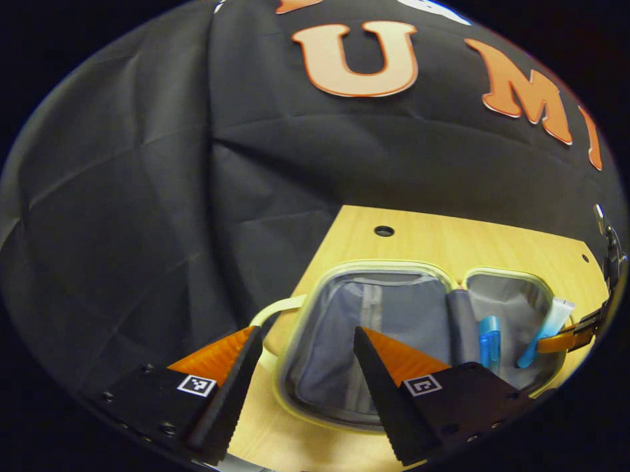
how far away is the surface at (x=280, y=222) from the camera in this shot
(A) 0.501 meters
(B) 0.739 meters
(B)

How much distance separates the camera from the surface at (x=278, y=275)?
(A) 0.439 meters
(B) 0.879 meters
(B)

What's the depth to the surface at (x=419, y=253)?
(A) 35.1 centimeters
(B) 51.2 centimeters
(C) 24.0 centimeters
(B)

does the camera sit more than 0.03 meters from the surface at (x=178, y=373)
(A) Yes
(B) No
(A)

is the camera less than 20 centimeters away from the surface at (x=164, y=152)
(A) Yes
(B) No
(B)

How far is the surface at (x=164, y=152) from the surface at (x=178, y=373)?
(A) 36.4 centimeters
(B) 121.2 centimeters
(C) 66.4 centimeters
(C)

